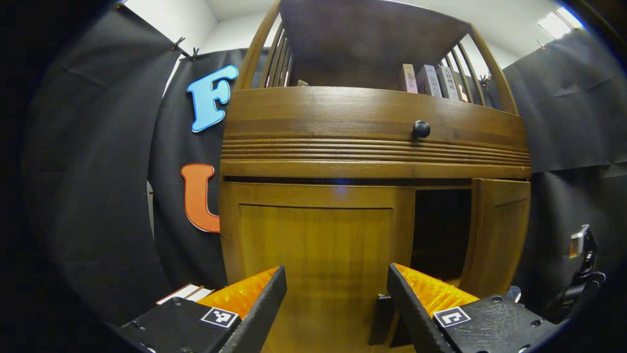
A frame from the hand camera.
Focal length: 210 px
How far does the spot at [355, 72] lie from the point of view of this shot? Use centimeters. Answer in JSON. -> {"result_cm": 67.1}
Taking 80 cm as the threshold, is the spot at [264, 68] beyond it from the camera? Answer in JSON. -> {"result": false}
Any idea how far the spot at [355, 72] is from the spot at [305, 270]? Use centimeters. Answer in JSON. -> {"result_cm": 74.3}
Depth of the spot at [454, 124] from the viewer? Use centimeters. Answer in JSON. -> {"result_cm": 24.0}
